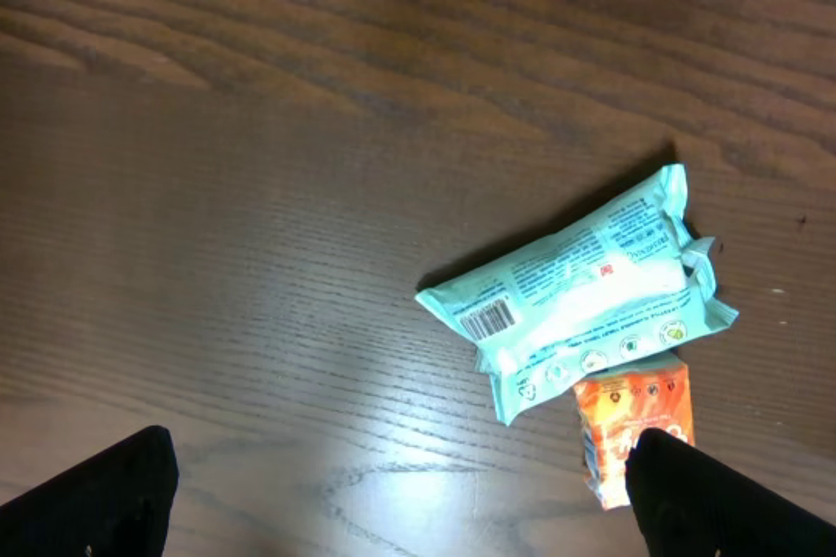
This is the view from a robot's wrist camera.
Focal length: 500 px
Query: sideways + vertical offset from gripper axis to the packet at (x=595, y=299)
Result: To center the packet at (x=595, y=299) on the tool axis, the gripper moves 9.1 cm to the right and 3.7 cm down.
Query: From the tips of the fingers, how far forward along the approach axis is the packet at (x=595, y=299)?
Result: Along where the gripper points, the separation between its tips and the packet at (x=595, y=299) is 13.1 cm.
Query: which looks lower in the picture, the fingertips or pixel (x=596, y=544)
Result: Pixel (x=596, y=544) is lower in the picture.
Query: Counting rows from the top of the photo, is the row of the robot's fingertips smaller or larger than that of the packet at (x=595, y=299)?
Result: The row number is larger for the robot's fingertips.
